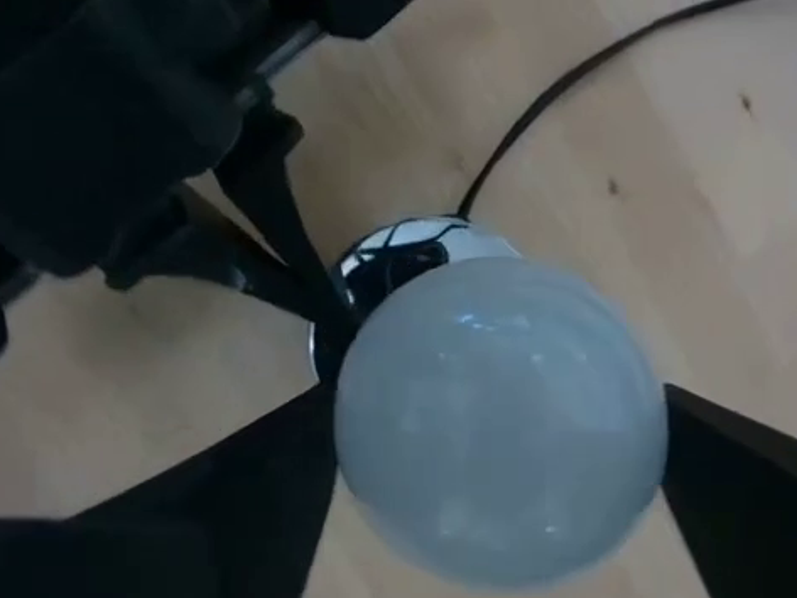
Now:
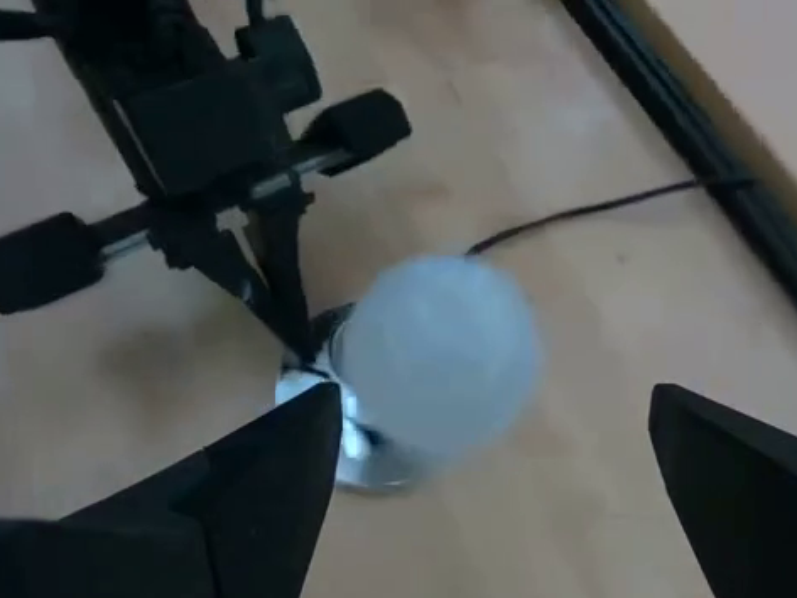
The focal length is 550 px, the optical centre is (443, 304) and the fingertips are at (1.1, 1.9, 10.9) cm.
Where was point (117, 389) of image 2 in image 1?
[113, 366]
